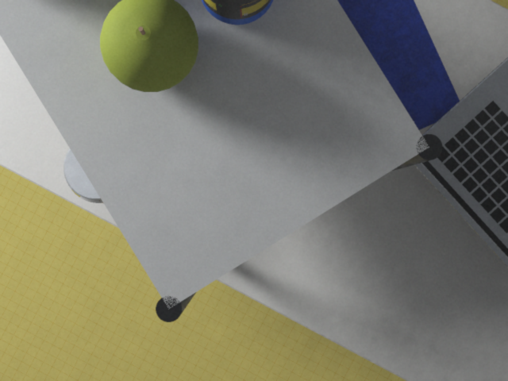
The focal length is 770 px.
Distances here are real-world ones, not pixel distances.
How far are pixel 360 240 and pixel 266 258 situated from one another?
13.5 centimetres

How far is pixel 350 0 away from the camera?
1094 mm

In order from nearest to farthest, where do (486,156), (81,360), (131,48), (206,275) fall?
(131,48)
(206,275)
(486,156)
(81,360)

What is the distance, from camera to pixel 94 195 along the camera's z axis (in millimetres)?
948

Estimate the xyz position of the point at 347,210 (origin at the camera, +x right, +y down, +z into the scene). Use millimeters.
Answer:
(131, 28, 1087)

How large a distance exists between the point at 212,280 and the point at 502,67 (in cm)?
73.0

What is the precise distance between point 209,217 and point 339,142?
3.79 inches

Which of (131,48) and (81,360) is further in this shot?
(81,360)

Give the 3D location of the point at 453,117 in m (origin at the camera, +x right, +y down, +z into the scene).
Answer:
(0.278, -0.101, 1.078)

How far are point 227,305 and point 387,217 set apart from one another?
33.32 inches

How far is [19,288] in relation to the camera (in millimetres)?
1860

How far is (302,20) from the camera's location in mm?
501

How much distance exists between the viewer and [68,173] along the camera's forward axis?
949mm

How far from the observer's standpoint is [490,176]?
1076 mm

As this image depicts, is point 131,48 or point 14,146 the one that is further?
point 14,146

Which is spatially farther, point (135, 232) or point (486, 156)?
point (486, 156)

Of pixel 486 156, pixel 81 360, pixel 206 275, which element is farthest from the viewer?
pixel 81 360

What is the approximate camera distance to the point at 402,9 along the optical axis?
1.094 metres

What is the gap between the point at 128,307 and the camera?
1859 mm

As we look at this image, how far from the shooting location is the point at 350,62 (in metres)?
0.500

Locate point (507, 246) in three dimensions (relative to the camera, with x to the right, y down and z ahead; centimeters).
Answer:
(35.2, 7.8, 107.4)

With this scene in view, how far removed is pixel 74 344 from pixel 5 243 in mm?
294

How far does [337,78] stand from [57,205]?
1.467m
